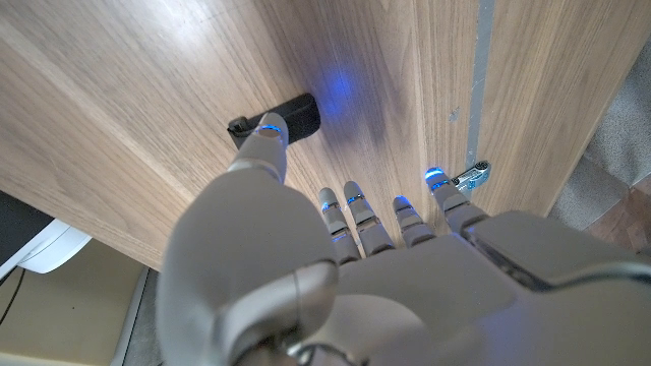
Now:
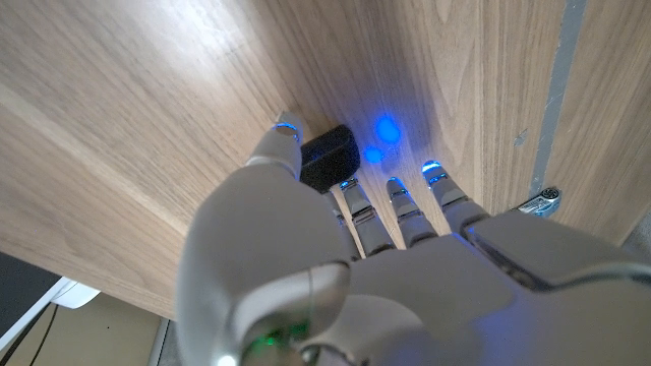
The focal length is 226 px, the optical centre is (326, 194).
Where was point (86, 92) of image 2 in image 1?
[85, 39]
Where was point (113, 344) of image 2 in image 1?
[80, 324]
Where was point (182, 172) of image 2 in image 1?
[167, 121]
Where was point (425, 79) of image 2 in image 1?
[373, 56]
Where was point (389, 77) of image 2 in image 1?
[344, 52]
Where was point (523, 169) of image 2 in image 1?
[459, 142]
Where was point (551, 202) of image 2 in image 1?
[482, 173]
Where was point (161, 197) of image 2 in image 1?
[147, 143]
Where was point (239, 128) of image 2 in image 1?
[218, 85]
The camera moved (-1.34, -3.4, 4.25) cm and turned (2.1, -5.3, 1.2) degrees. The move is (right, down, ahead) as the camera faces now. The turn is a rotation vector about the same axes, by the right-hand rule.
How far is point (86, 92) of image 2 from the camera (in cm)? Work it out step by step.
In image 1: (85, 39)
Lens distortion: small, but non-square pixels can throw off triangulation
Depth ≈ 13.1 cm
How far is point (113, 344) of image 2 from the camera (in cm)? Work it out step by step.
In image 1: (80, 324)
Lens distortion: small, but non-square pixels can throw off triangulation
Depth ≈ 88.2 cm
